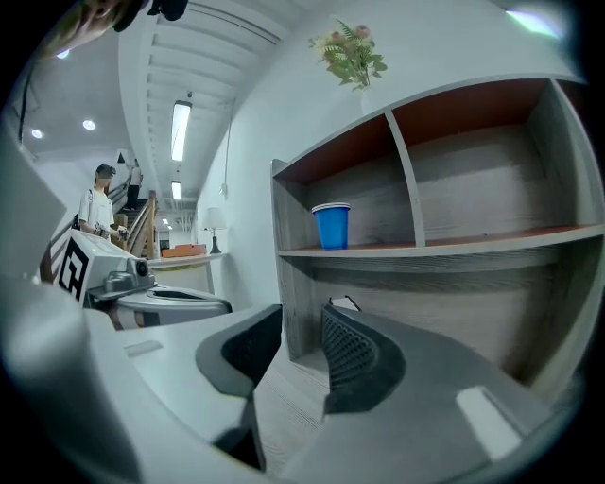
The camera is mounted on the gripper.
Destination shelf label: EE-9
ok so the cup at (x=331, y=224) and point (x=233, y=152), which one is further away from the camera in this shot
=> point (x=233, y=152)
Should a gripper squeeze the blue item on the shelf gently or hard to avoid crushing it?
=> Gently
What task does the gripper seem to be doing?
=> It seems to be reaching toward a shelf unit to pick up or place a cup.
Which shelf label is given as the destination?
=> The destination shelf label is EE-9.
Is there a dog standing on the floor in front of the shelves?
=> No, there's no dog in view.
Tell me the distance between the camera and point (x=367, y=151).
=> approx. 26.8 cm
